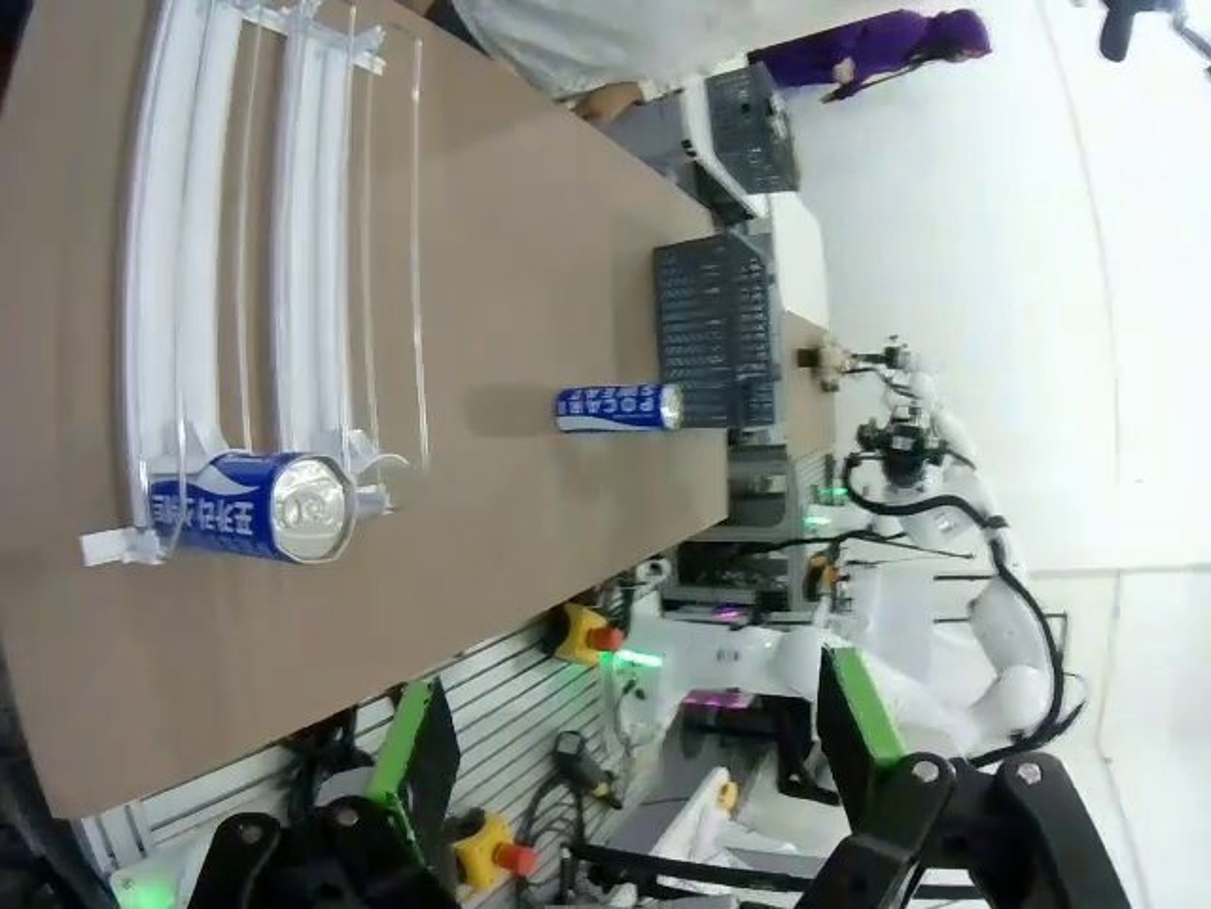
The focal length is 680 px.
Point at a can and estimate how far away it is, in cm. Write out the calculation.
Location: (595, 408)
Edges: (555, 408), (682, 408)
Span in pixels = 682 - 555 = 127 px
Real span ≈ 14.3 cm
Distance = focal length · real span / span in pixels = 680 · 14.3 / 127 = 76.6 cm
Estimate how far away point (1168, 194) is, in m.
3.114
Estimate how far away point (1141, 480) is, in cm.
349.1
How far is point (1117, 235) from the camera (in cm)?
337.0
